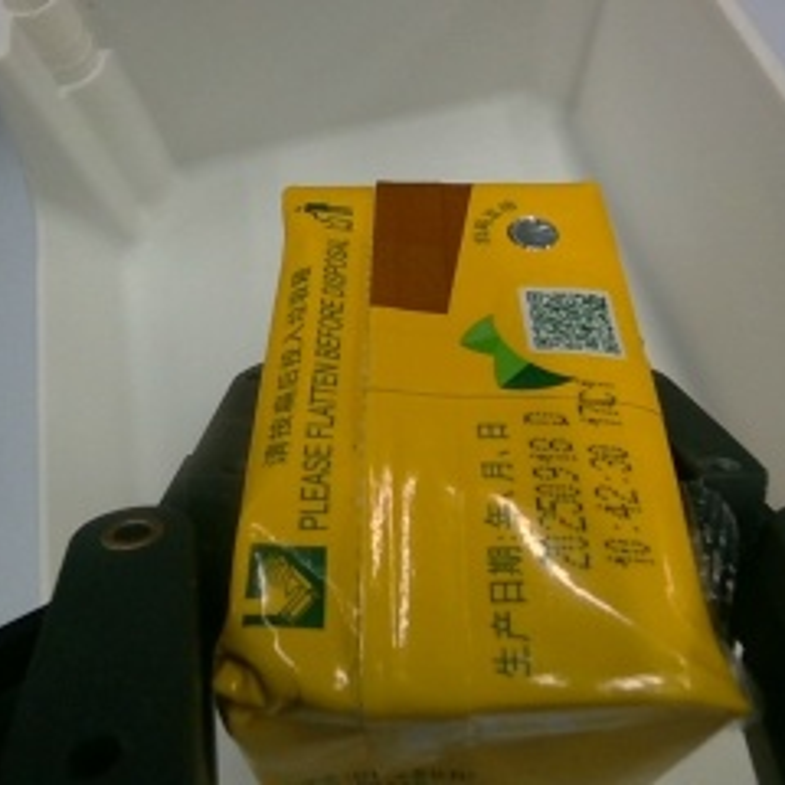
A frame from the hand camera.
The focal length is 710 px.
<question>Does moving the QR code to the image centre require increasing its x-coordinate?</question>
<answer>no</answer>
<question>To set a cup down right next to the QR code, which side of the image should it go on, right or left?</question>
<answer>right</answer>
